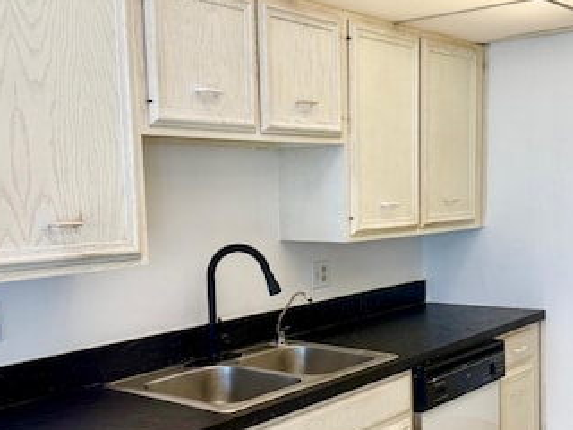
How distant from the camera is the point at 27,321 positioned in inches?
88.3

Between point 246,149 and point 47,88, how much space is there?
3.48 ft

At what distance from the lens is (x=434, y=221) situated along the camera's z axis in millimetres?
3327

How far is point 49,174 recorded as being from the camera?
1.97m

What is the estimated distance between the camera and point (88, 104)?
2048 mm

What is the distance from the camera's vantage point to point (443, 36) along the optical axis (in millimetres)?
3390

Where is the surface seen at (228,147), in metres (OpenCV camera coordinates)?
(-0.20, -0.23, 2.86)

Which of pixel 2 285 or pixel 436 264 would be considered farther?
pixel 436 264

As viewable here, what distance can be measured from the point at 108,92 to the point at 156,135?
0.20 m

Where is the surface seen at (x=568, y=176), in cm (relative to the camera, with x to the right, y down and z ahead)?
(120, -16, 338)

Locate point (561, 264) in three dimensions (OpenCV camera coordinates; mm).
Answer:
(1190, 213, 3406)

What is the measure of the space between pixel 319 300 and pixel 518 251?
973 millimetres

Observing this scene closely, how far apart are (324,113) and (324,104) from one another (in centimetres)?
3

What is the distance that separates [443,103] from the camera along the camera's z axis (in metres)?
3.39

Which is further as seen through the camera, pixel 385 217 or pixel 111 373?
pixel 385 217

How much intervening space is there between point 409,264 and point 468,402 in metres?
0.97

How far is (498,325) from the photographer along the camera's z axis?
317 centimetres

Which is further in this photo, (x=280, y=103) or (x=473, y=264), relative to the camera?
(x=473, y=264)

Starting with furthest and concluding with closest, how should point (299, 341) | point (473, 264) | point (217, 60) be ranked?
1. point (473, 264)
2. point (299, 341)
3. point (217, 60)

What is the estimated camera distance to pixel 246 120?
97.6 inches

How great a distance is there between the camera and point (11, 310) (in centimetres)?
221

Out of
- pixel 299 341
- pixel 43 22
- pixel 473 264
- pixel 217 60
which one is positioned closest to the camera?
pixel 43 22

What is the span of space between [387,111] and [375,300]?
892 millimetres
